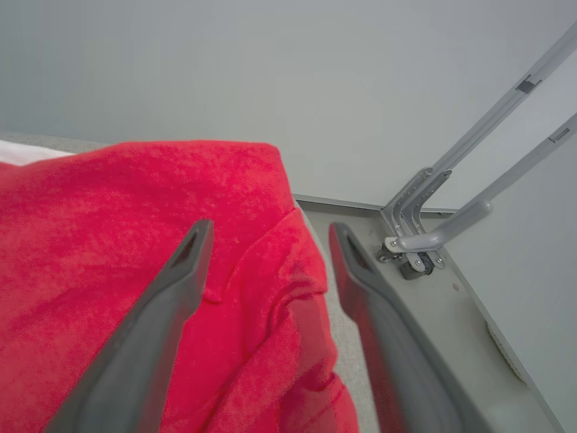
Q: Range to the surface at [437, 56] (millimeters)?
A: around 515 mm
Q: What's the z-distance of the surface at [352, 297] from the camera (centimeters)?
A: around 8.4 cm
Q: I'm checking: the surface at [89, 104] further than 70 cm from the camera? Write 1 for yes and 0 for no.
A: 0
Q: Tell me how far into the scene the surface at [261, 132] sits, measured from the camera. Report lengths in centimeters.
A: around 55.1 cm
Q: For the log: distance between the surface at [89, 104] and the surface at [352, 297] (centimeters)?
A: around 51.6 cm
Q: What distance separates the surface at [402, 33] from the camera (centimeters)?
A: around 46.7 cm
